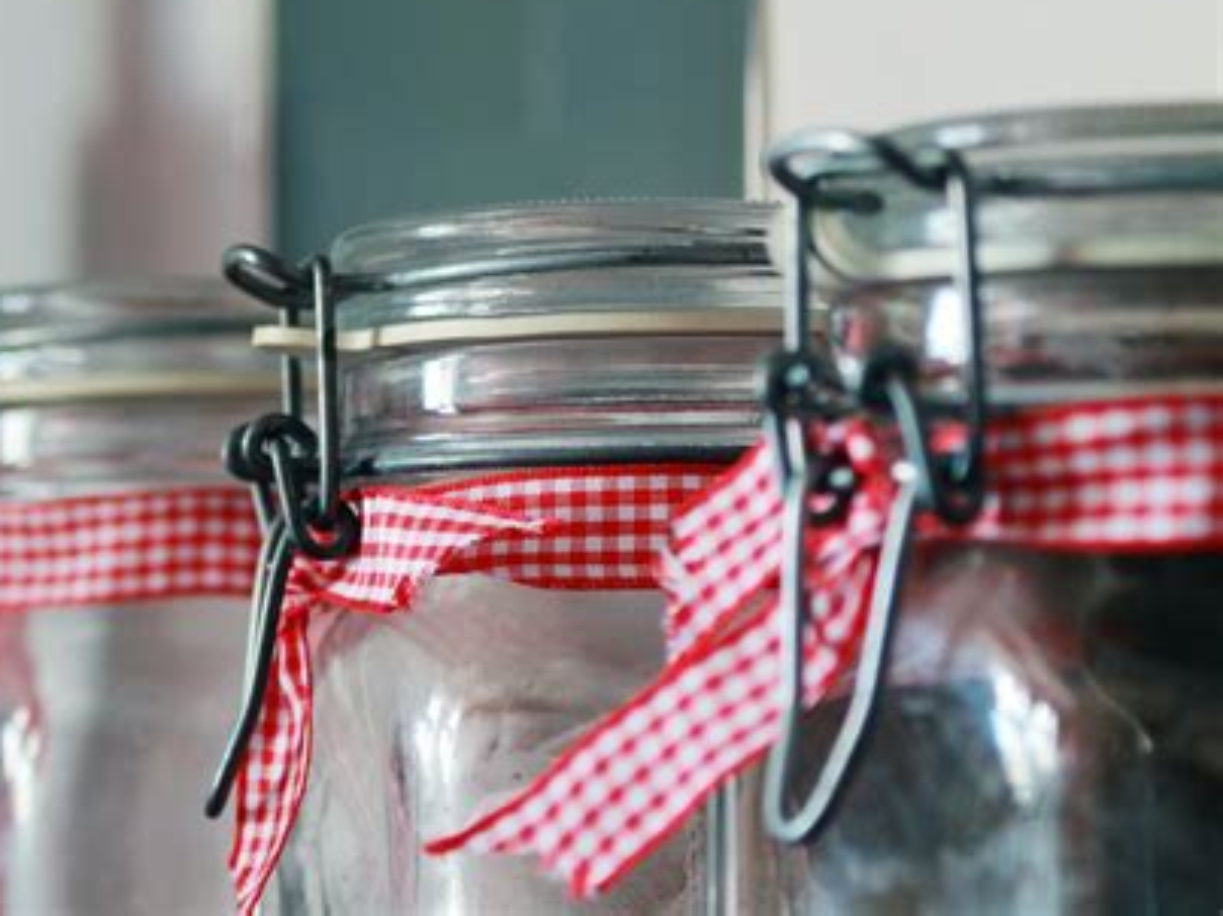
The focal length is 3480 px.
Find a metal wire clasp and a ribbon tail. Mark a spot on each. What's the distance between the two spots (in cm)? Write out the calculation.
Metal wire clasp: pixel (836, 477), depth ≈ 41.4 cm
Ribbon tail: pixel (663, 750), depth ≈ 42.0 cm
Difference across the image ≈ 3.9 cm
Depth difference = 42.0 - 41.4 = 0.6 cm
Straight-line distance = sqrt(difference across the image^2 + depth difference^2) = sqrt(3.9^2 + 0.6^2) = 3.9 cm
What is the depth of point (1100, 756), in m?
0.407
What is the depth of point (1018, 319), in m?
0.406
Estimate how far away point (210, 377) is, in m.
0.549
